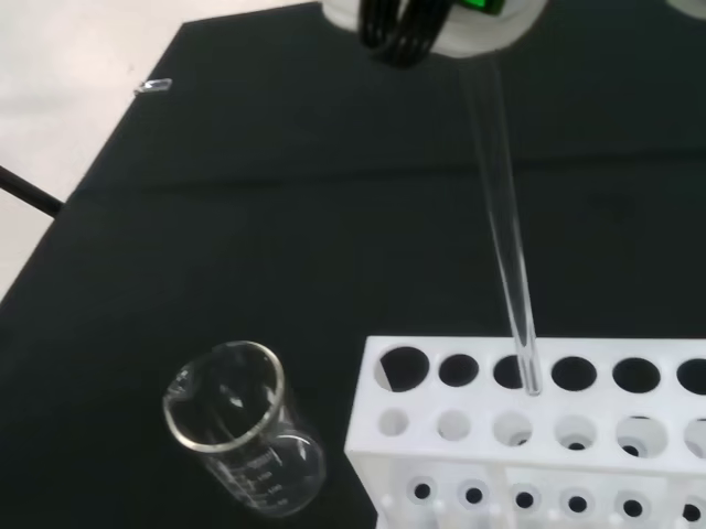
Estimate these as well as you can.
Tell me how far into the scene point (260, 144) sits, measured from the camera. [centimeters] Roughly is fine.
about 70 cm
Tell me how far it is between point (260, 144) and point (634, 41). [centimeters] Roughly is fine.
about 38 cm
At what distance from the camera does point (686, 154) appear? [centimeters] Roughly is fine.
about 54 cm
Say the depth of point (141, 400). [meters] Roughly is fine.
about 0.51 m
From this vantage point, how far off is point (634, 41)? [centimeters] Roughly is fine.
about 66 cm
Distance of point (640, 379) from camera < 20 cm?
no
